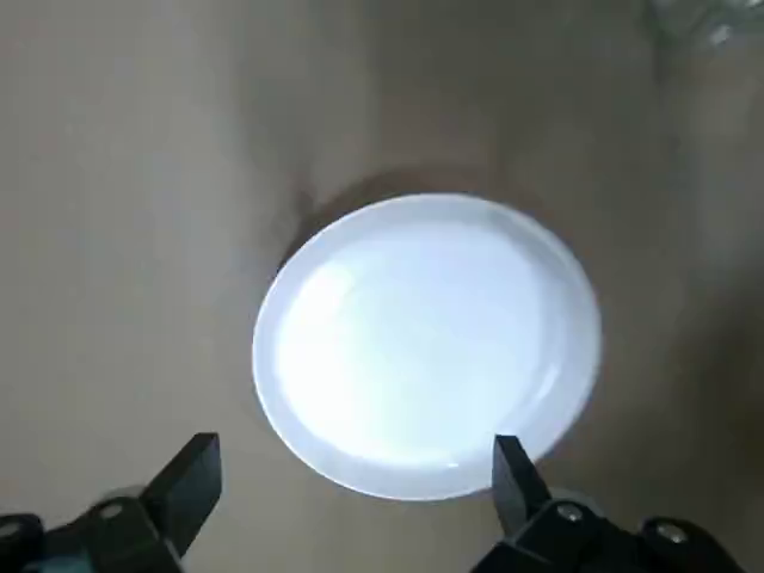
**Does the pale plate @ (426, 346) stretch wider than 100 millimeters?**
yes

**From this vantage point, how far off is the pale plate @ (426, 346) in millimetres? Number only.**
267

